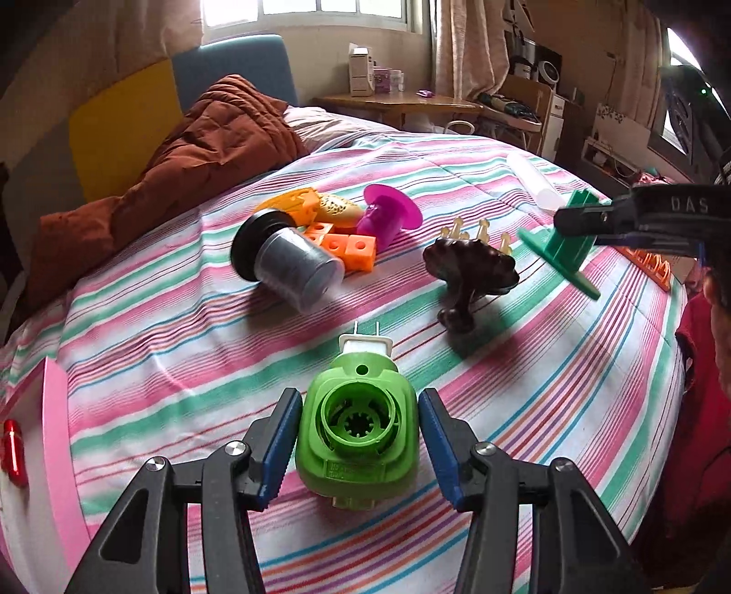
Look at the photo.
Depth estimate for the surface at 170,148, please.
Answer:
approximately 32.7 centimetres
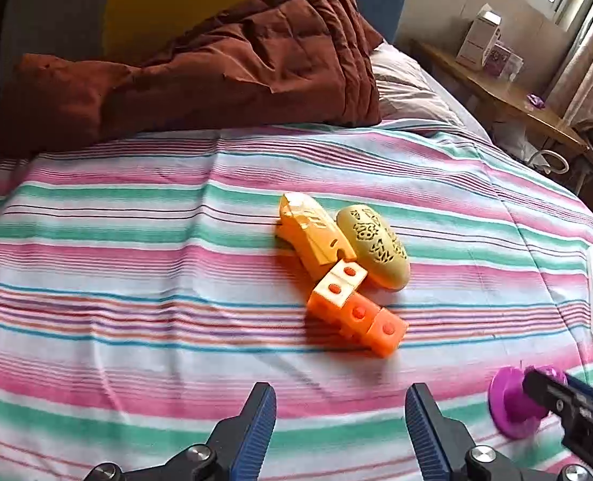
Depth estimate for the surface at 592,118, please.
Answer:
approximately 100.2 centimetres
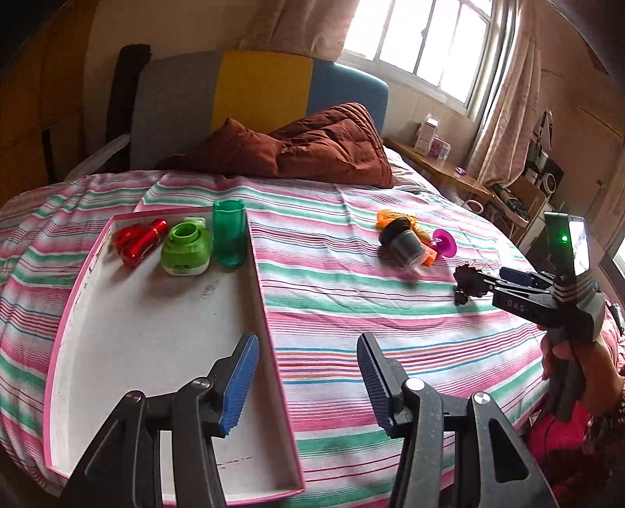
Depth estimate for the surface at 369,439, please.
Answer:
approximately 14.7 centimetres
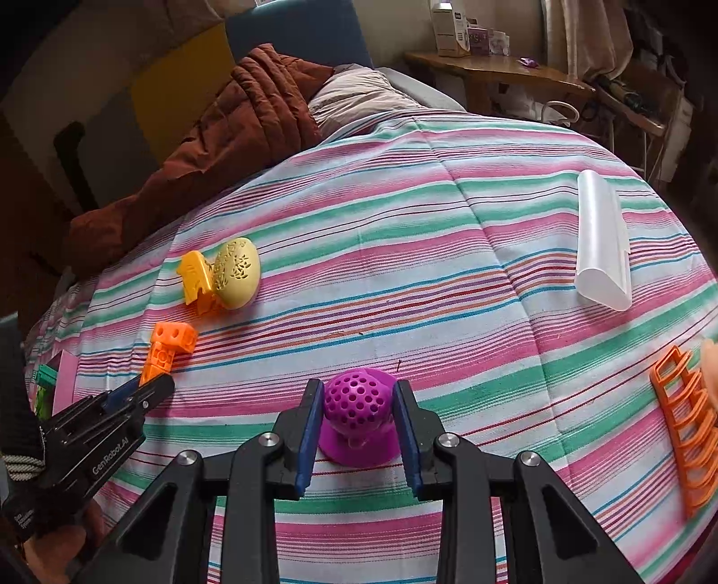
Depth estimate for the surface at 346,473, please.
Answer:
approximately 13.1 centimetres
